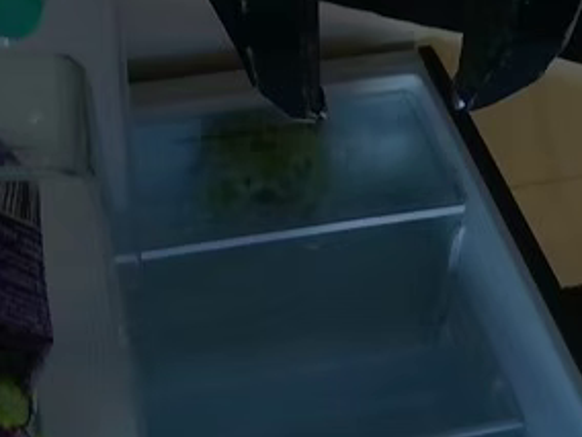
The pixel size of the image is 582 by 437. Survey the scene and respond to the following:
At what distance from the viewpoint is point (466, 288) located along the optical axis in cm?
90.9

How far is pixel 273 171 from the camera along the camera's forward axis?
0.917 meters

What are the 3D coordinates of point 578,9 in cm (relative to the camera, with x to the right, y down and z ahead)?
(2.9, -2.1, 8.1)

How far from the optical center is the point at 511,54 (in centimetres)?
8.7

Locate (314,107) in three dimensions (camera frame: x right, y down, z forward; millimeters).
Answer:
(3, -15, 109)

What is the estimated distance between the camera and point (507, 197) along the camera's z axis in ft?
2.759

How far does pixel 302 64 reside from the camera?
0.096 m

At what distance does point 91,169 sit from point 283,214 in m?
0.652

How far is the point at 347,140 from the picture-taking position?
96.2 centimetres

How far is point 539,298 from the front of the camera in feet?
2.407

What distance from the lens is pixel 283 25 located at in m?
0.087

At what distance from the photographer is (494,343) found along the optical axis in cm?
83.5

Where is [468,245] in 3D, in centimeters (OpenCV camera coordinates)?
(19.6, 2.8, 88.9)
